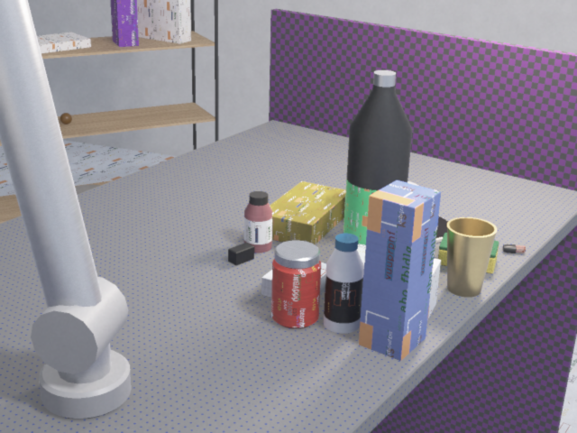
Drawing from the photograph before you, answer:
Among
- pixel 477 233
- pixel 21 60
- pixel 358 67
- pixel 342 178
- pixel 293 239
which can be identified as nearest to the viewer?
pixel 21 60

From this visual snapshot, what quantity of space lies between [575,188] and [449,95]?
0.31 metres

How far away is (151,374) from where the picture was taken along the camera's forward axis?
102.2 cm

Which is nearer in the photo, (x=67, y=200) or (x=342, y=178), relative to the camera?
(x=67, y=200)

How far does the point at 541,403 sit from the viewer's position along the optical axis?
5.973ft

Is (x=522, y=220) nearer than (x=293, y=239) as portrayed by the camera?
No

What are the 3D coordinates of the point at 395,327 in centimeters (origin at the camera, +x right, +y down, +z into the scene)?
(13.3, 13.8, 105.2)

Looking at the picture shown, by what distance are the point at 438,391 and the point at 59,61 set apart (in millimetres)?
2965

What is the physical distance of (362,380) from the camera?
3.360ft

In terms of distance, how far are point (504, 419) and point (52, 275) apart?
129.6cm

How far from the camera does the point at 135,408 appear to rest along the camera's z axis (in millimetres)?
961

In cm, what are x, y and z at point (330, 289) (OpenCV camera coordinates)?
(5.5, 9.5, 110.6)

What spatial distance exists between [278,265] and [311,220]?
0.870 ft

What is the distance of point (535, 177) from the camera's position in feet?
5.47

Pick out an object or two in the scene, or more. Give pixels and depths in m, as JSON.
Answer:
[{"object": "block", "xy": [241, 253], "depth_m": 1.293}, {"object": "box", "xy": [307, 213], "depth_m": 1.385}]

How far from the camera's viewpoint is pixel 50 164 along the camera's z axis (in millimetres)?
855

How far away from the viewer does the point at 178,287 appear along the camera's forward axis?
122.8 centimetres

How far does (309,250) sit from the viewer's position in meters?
1.11
